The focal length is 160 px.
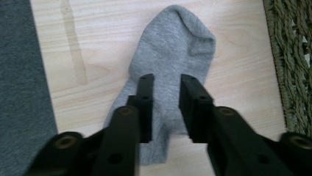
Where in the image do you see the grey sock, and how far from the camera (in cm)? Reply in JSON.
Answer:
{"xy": [173, 69], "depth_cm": 15.6}

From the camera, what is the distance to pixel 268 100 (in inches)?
6.75

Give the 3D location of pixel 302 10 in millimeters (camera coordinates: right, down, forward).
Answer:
(124, -66, 134)

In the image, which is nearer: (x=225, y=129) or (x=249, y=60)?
(x=225, y=129)

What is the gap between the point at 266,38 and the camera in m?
0.170

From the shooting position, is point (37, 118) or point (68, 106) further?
point (37, 118)

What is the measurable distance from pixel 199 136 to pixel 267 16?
0.162 metres

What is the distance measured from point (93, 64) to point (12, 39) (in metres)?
0.851

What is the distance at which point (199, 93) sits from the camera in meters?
0.084

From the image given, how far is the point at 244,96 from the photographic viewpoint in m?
0.169

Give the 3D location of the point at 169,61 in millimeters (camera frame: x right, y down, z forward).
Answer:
(13, -26, 153)

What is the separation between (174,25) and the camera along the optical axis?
0.465ft

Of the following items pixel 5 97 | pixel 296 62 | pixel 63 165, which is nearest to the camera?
pixel 63 165

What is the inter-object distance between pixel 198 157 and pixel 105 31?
15.9 centimetres

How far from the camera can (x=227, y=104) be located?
0.168m

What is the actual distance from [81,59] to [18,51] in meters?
0.814

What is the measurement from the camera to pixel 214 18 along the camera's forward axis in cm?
16.5

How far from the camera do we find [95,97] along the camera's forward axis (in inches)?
6.14
